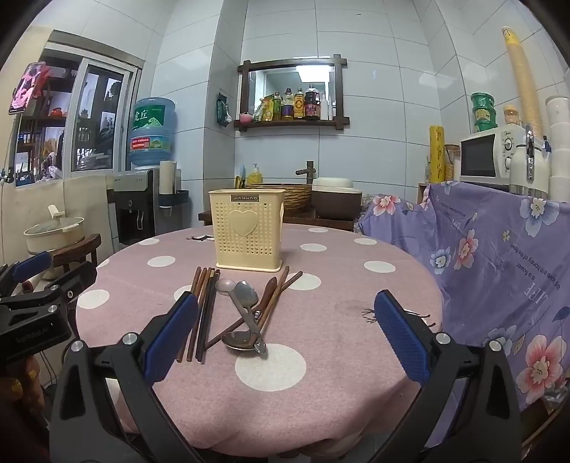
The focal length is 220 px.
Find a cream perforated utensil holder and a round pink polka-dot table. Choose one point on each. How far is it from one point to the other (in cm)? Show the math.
Cream perforated utensil holder: pixel (248, 233), depth ≈ 40.5 cm
Round pink polka-dot table: pixel (321, 374), depth ≈ 17.7 cm
Offset in the image plane ≈ 16.9 cm
Depth offset = 40.5 - 17.7 = 22.8 cm
Total distance = √(offset in the image plane² + depth offset²) = √(16.9² + 22.8²) = 28.4 cm
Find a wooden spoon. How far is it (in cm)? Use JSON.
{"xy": [268, 297], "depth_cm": 30.3}
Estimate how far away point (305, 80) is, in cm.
125.9
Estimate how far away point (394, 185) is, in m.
1.296
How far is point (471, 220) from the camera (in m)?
0.618
